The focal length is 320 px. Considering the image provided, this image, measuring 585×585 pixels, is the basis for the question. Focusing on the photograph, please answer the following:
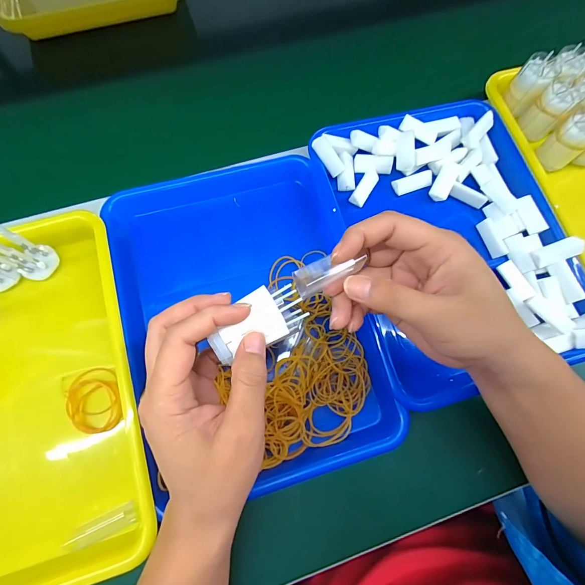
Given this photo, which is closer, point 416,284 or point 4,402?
point 416,284

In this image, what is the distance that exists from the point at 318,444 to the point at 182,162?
586 millimetres

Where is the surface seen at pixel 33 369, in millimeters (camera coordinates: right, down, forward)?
(-343, 101, 423)

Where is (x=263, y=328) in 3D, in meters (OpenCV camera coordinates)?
(-0.022, 0.027, 0.238)

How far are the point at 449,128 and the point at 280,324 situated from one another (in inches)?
13.42

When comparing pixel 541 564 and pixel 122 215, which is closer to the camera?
pixel 541 564

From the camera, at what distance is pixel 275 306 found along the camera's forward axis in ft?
0.79

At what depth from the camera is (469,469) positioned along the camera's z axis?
321 millimetres

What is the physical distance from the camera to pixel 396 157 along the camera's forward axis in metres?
0.38

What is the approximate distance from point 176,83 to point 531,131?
57.3cm

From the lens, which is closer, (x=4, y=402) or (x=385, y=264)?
(x=385, y=264)

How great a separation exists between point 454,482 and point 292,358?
212 millimetres

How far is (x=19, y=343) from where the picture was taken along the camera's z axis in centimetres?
41.5

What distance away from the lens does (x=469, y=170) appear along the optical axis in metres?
0.39

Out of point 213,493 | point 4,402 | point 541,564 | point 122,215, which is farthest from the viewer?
point 4,402

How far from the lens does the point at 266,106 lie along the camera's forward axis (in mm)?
620

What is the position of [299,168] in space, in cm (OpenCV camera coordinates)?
(0.9, -14.5, 37.4)

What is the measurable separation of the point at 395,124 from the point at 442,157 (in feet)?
0.23

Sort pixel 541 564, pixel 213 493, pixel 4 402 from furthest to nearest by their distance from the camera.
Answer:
pixel 4 402 > pixel 541 564 > pixel 213 493

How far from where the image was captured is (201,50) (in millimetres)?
563

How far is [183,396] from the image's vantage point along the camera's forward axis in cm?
20.0

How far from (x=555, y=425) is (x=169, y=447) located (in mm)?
279

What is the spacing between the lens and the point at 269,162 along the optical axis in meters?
0.38
